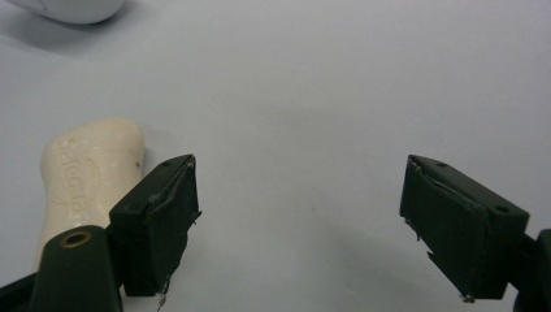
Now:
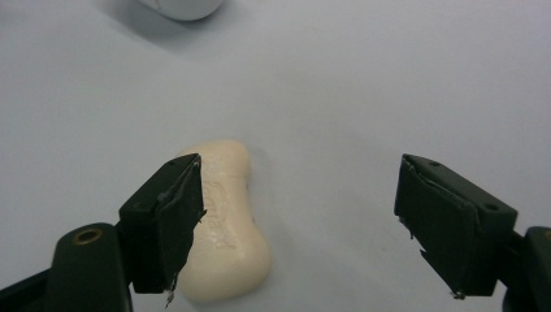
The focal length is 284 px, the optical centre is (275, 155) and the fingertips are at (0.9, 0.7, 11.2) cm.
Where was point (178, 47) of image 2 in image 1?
[75, 50]
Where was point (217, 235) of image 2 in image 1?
[82, 219]
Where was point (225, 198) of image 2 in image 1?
[97, 174]
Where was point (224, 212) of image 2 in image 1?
[94, 189]
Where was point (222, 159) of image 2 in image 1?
[99, 134]
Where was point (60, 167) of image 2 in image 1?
out of view
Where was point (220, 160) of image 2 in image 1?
[95, 135]
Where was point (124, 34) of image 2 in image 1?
[14, 47]
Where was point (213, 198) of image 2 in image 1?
[82, 176]
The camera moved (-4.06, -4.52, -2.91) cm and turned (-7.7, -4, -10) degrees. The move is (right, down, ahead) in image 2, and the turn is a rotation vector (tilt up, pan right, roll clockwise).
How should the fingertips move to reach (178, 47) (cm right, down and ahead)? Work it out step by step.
In image 1: (75, 50)
Lens distortion: small
With the camera's turn undone = (75, 50) rotated by (7.7, 4, 10) degrees = (116, -23)
Disparity in y = -23 - 47 = -70 px
Pixels from centre = -23 - 155 = -178 px
Depth = (focal length × move down - pixels from centre × move ahead) / disparity = (284 × (-4.52) - (-178) × (-2.91)) / (-70) = (-1283.68 - 517.98) / (-70) = -1801.66 / (-70) = 25.7 cm
Right of the camera = (x - centre x) × depth / focal length = (178 - 275) × 25.7 / 284 = -8.8 cm
Down from the camera = (y - centre y) × depth / focal length = (47 - 155) × 25.7 / 284 = -9.8 cm
Offset = (right, down, depth) - fingertips = (-8.8, -9.8, 25.7) - (0.9, 0.7, 11.2) = (-9.7, -10.5, 14.5) cm
Is that point where the fingertips would close? no
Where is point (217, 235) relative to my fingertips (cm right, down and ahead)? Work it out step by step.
In image 1: (82, 219)
Lens distortion: small
With the camera's turn undone = (82, 219) rotated by (7.7, 4, 10) degrees = (107, 148)
Disparity in x = 107 - 217 = -110 px
Pixels from centre = 107 - 275 = -168 px
Depth = (focal length × move right - pixels from centre × move ahead) / disparity = (284 × (-4.06) - (-168) × (-2.91)) / (-110) = (-1153.04 - 488.88) / (-110) = -1641.92 / (-110) = 14.9 cm
Right of the camera = (x - centre x) × depth / focal length = (217 - 275) × 14.9 / 284 = -3.0 cm
Down from the camera = (y - centre y) × depth / focal length = (235 - 155) × 14.9 / 284 = 4.2 cm
Offset = (right, down, depth) - fingertips = (-3.0, 4.2, 14.9) - (0.9, 0.7, 11.2) = (-3.9, 3.5, 3.7) cm
Is that point where the fingertips would close? no
